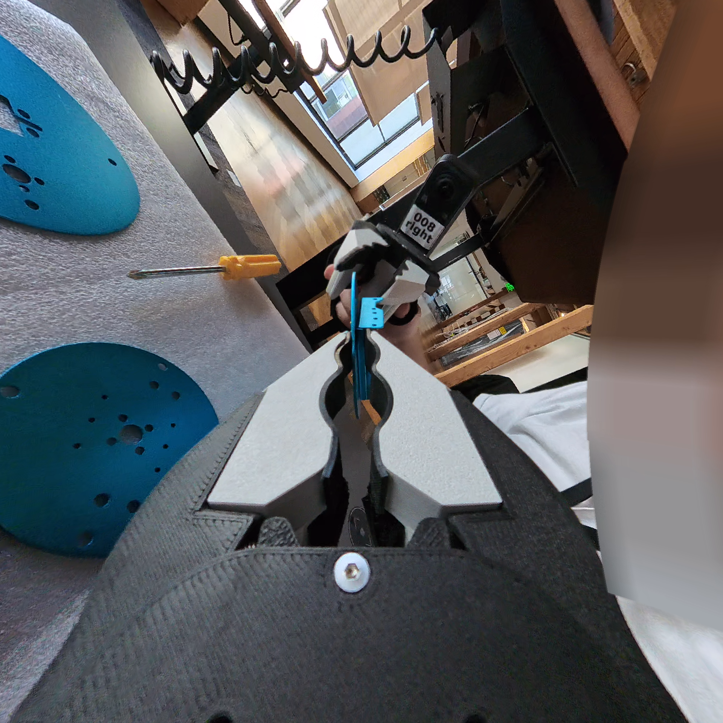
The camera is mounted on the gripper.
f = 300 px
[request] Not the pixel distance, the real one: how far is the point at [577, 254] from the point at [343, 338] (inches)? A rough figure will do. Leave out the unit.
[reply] 32
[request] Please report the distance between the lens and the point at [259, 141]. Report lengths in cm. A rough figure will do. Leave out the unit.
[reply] 284
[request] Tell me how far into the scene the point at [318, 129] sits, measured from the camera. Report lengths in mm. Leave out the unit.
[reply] 4713
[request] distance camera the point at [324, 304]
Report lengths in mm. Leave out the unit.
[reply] 2436
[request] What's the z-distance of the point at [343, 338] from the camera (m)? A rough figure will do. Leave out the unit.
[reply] 0.13
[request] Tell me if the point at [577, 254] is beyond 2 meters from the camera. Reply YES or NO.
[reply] NO.
